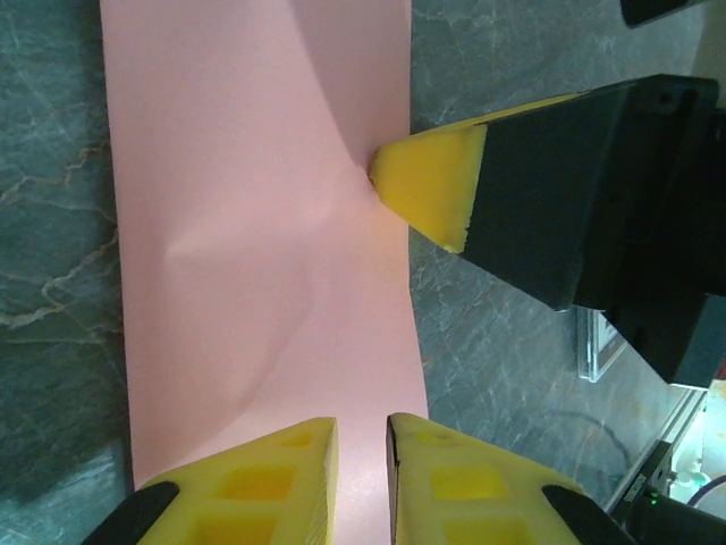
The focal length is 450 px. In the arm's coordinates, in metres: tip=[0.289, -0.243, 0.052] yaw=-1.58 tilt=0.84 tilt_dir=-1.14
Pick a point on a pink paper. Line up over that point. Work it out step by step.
Pink paper: at (268, 315)
Where the gripper would land: (258, 387)
Error right in the image ≈ 0.004 m
Error up in the image ≈ 0.020 m
Image right, in the arm's axes = (cos(yaw), sin(yaw)) = (cos(-1.58), sin(-1.58)) = (-0.009, -1.000)
Image up, in the arm's axes = (-sin(yaw), cos(yaw)) = (1.000, -0.009)
Move = error right * image right + error up * image up = 0.004 * (-0.009, -1.000) + 0.020 * (1.000, -0.009) = (0.020, -0.004) m
Target = tip + move = (0.289, -0.243) + (0.020, -0.004) = (0.309, -0.247) m
Distance to move = sqrt(0.020^2 + (-0.004)^2) = 0.02040 m
Lined up before moving (within 0.02 m)? 0.02040 >= 0.02, so no
